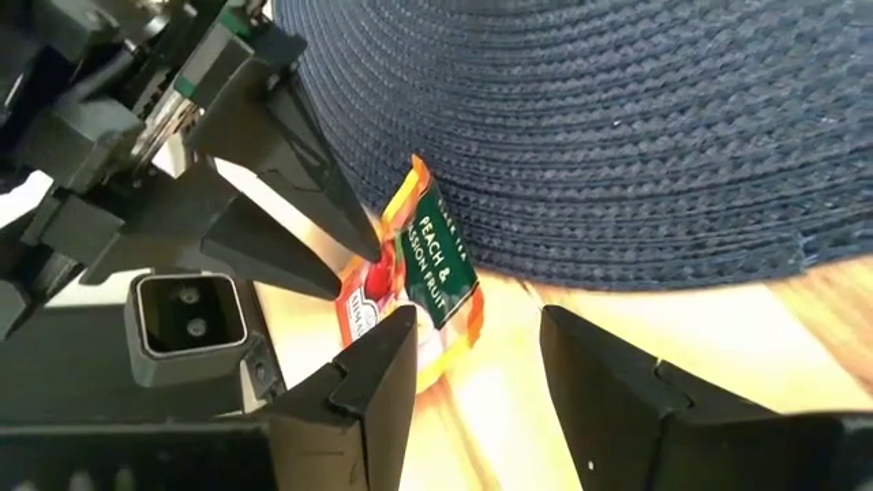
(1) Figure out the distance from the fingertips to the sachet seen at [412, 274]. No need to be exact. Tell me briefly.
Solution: Around 4cm to the sachet seen at [412, 274].
